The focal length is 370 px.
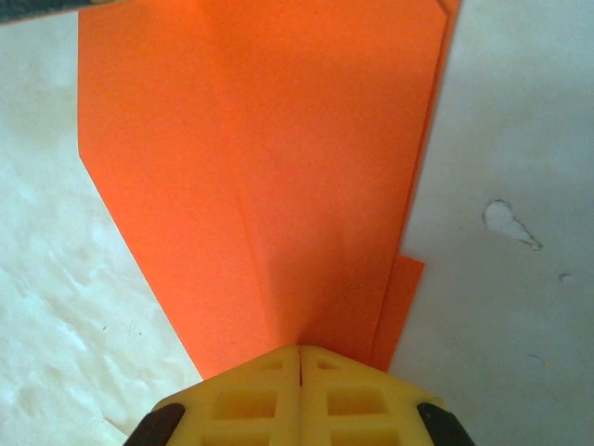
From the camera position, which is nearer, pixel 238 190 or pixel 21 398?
pixel 238 190

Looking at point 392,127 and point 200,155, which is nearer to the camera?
point 392,127

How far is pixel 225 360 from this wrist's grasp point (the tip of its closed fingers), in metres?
0.024

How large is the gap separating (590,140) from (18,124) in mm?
155

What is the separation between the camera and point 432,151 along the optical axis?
0.072 m

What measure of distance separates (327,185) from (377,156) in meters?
0.012

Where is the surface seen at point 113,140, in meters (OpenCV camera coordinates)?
(-0.053, -0.025, 0.104)

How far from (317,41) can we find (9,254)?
139 mm

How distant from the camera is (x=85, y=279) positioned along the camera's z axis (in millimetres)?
122

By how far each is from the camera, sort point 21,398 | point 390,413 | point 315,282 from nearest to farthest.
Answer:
point 390,413
point 315,282
point 21,398

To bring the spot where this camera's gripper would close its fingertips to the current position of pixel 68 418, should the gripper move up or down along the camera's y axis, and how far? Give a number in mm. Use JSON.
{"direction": "down", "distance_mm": 41}

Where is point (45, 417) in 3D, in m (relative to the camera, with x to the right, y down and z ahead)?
(-0.105, 0.080, 0.151)

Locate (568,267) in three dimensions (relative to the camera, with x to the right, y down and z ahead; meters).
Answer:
(0.050, 0.007, 0.067)

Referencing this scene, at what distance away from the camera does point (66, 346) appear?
0.443 feet

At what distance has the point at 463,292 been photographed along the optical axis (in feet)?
0.246

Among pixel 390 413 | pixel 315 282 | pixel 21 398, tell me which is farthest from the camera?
pixel 21 398

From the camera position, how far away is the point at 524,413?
0.075m

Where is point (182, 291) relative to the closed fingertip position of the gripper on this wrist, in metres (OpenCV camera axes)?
(-0.034, -0.017, 0.012)

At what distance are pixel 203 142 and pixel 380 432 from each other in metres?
0.074

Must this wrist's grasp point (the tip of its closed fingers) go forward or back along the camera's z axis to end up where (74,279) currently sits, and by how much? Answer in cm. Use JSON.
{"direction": "forward", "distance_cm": 3.2}

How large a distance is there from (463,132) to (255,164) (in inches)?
1.78

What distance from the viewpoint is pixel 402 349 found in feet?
0.272

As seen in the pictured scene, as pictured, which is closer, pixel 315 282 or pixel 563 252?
pixel 563 252

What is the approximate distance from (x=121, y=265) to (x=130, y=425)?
61 millimetres

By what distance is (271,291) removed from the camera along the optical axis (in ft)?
0.303

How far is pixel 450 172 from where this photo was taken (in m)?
0.071

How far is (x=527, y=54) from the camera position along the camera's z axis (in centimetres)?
6.3
